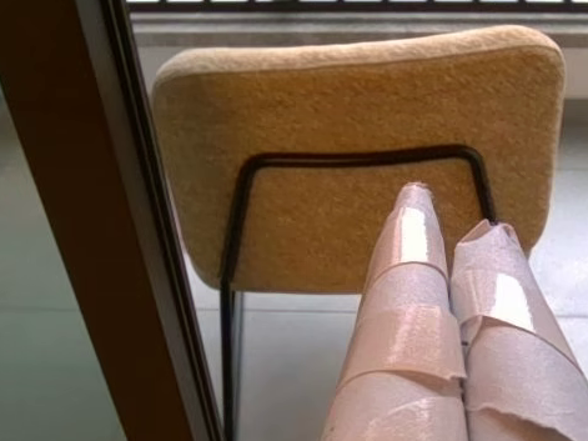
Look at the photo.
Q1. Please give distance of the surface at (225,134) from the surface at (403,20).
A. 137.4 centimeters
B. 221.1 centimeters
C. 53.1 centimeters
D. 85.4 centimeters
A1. A

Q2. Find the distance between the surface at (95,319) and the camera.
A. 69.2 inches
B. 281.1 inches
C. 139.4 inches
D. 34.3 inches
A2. D

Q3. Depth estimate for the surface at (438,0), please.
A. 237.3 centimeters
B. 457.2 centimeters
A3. A

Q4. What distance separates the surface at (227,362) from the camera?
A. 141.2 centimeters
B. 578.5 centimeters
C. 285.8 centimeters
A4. A

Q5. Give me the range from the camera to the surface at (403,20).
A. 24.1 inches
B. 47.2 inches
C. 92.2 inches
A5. C

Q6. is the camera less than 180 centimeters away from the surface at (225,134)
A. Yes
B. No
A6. A

